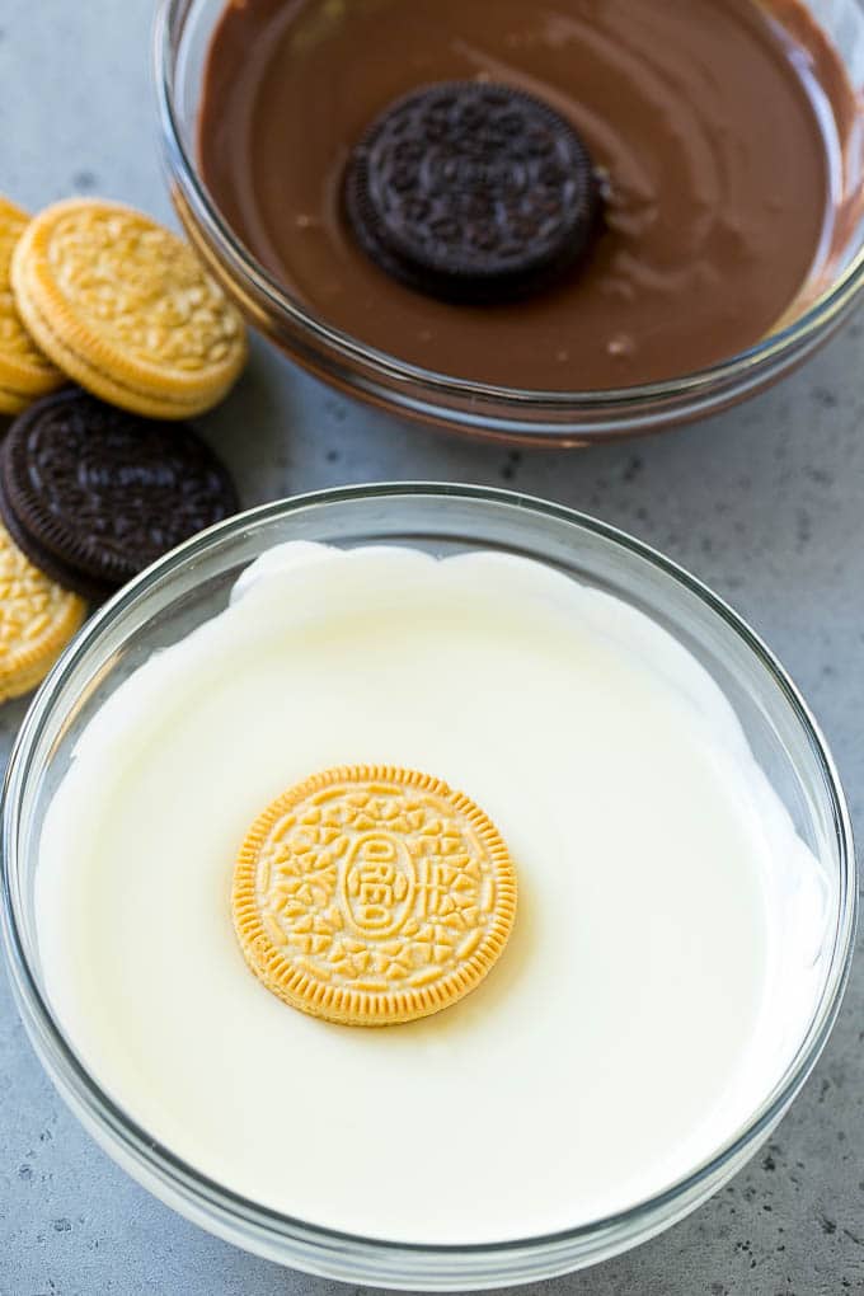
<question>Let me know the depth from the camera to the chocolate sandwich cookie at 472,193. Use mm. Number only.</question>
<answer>445</answer>
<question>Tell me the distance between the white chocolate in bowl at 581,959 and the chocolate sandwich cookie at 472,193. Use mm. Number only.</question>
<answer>150</answer>
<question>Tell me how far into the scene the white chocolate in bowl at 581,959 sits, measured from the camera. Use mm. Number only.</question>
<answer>377</answer>
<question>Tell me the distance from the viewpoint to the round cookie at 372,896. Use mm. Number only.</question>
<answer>372</answer>
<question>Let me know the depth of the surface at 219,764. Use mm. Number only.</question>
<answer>389</answer>
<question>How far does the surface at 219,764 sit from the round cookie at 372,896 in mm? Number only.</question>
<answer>36</answer>
